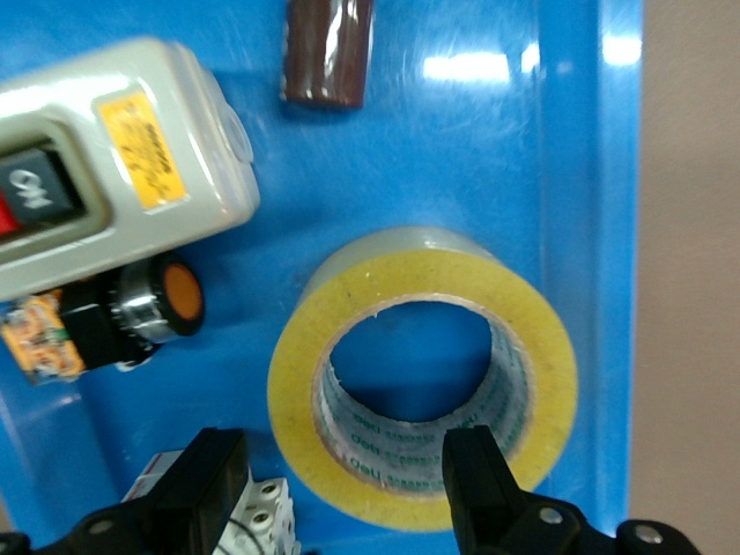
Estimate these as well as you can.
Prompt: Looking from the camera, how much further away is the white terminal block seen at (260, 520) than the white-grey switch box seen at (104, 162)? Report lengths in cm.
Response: around 7.2 cm

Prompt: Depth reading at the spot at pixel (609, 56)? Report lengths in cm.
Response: around 14.6 cm

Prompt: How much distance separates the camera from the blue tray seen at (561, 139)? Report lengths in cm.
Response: around 16.9 cm

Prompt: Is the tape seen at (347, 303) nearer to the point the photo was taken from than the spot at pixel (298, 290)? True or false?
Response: true

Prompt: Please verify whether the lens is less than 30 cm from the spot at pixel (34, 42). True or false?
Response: true

